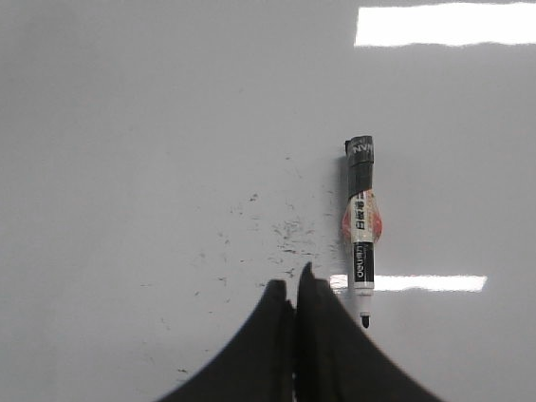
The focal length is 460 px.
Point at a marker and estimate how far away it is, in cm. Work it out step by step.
Position in the image: (361, 222)
Opposite edges: (362, 136), (362, 324)
Size in pixels = 324 - 136 = 188 px
Real size ≈ 13.2 cm
Distance = focal length × real size / size in pixels = 460 × 13.2 / 188 = 32.3 cm
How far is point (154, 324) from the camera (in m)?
0.335
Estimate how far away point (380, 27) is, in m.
0.384
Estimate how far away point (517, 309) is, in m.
0.335
